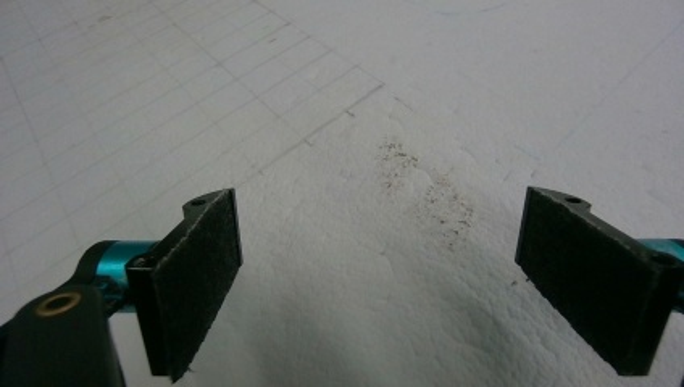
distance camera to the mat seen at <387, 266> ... 11.7 cm.
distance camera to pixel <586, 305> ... 7.3 cm.
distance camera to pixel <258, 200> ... 13.8 cm.
